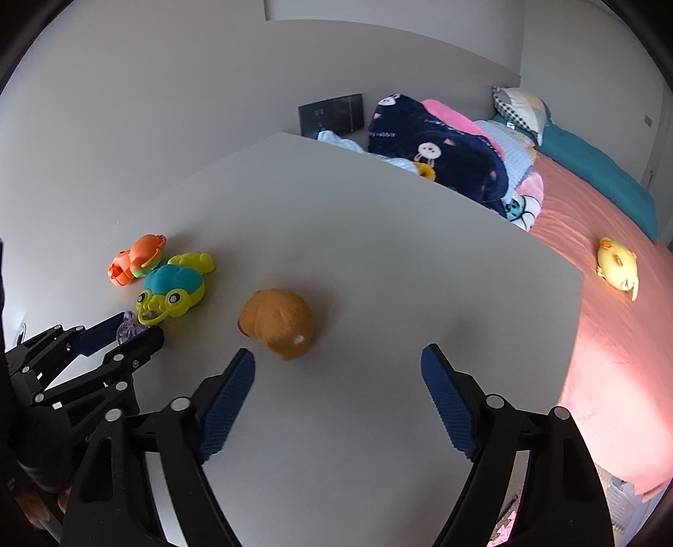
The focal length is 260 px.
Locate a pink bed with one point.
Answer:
[610,337]

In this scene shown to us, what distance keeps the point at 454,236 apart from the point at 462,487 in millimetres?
189

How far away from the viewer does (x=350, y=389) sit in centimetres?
13.4

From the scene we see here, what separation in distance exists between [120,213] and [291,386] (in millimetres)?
356

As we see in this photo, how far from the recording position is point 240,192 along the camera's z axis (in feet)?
0.877

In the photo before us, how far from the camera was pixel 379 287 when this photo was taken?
0.176m

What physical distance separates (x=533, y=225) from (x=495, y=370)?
0.744 metres

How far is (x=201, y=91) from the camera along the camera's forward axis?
25.5 centimetres

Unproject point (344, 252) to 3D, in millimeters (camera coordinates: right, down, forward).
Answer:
(6, -24, 198)

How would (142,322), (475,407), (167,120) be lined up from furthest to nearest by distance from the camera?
1. (167,120)
2. (142,322)
3. (475,407)

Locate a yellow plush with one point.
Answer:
(618, 267)

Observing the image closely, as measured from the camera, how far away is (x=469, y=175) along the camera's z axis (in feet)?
1.197

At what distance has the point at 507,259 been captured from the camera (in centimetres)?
18.7

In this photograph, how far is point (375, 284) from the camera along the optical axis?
0.178m

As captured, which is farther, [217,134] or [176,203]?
[217,134]

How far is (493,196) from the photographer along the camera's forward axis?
37.9 centimetres

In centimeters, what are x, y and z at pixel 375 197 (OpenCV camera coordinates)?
(3.8, -8.5, 24.3)

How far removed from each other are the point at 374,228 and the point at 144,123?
0.337 metres

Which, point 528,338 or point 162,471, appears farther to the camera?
point 528,338

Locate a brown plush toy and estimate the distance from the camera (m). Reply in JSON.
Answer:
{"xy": [279, 322], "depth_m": 0.130}
